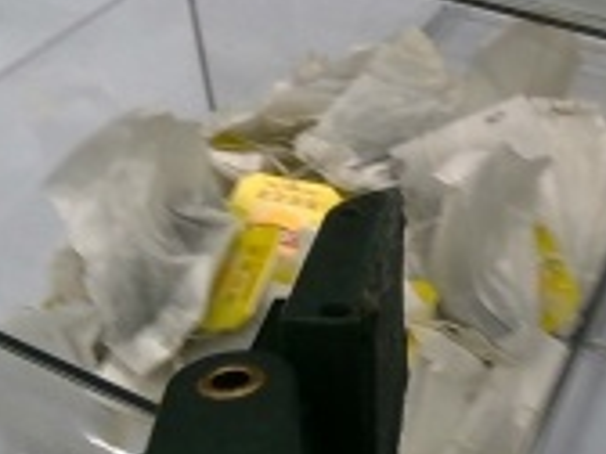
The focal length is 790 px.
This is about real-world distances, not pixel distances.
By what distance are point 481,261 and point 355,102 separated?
0.078 m

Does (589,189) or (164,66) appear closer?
(589,189)

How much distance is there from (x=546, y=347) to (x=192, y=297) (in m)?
0.080

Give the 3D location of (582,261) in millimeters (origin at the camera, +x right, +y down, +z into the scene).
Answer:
(71, 9, 190)

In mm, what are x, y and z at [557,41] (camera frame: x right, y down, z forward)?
(62, -45, 184)

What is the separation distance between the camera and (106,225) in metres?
0.191

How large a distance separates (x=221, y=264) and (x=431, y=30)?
0.343 feet

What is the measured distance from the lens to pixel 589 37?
6.85 inches

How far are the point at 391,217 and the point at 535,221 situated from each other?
10.2cm

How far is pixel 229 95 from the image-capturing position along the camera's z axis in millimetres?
266

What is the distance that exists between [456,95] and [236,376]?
0.572 ft

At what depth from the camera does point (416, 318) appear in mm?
172

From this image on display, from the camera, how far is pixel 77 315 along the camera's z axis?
0.632 ft

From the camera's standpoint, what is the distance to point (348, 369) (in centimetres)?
7.3

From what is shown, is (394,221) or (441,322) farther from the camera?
(441,322)

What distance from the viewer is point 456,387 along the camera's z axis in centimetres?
15.9

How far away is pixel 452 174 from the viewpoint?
19.0 centimetres

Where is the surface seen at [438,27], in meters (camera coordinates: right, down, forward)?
(0.041, -0.061, 0.236)

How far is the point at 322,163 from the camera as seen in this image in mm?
224

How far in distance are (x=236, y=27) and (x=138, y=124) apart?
76 mm

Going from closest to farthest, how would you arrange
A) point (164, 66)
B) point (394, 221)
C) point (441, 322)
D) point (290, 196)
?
1. point (394, 221)
2. point (441, 322)
3. point (290, 196)
4. point (164, 66)

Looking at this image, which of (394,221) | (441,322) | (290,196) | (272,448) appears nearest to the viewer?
(272,448)
